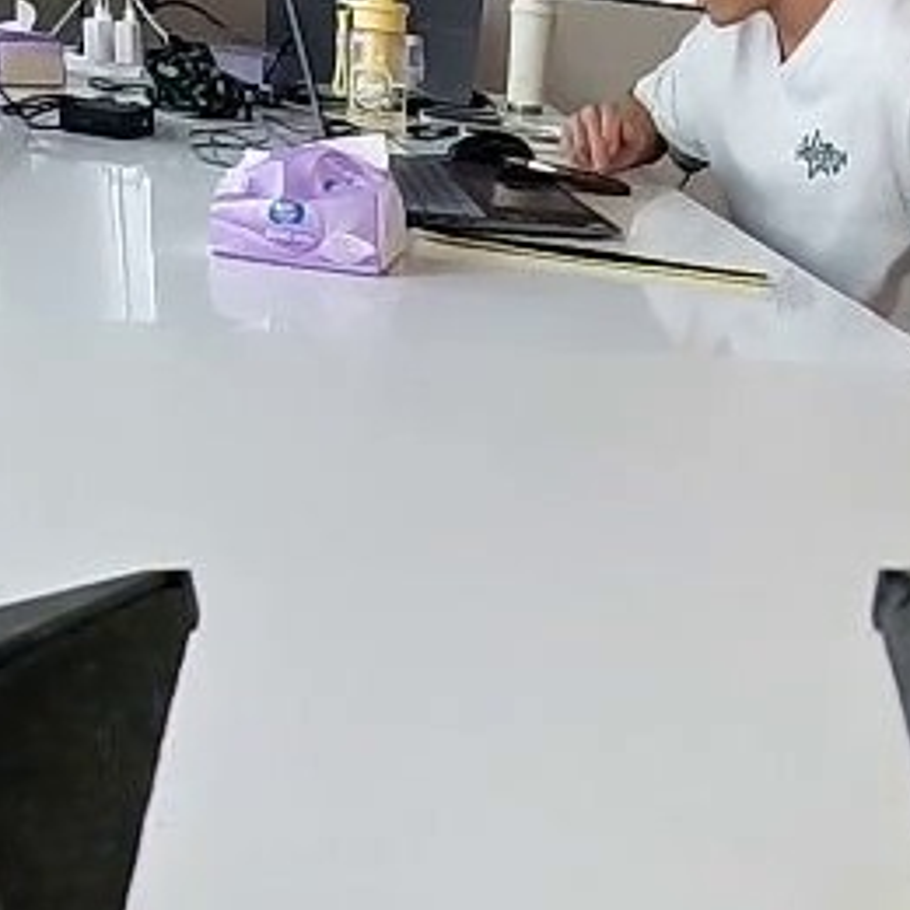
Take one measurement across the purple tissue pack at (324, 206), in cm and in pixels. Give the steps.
Physical size: about 12.4 cm
Endpoints: (211, 206), (400, 206)
Apparent size = 400 - 211 = 189 px
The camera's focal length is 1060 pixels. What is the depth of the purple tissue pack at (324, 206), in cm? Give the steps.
Distance = focal length * physical size / apparent size = 1060 * 12.4 / 189 = 69.5 cm
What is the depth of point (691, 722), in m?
0.29
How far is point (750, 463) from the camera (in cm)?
47.0
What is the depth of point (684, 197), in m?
1.14
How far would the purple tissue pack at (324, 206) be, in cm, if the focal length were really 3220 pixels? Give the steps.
Distance = focal length * physical size / apparent size = 3220 * 12.4 / 189 = 211.3 cm
